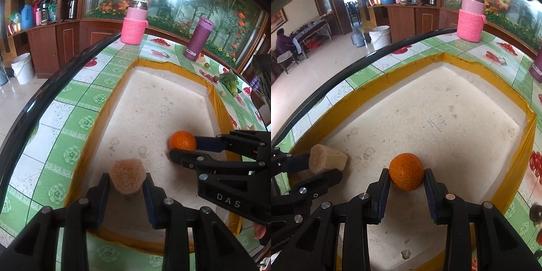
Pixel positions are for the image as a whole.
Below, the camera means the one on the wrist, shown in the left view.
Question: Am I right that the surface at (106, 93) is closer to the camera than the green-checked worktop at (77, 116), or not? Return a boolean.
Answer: false

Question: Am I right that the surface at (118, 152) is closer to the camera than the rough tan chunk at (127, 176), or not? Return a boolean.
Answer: false

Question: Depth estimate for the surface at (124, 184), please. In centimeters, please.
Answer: The depth is 9.6 cm.

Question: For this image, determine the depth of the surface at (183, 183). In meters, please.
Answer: Approximately 0.146 m.

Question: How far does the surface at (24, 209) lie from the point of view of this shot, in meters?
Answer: It's about 0.082 m away.

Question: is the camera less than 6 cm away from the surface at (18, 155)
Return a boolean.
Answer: false

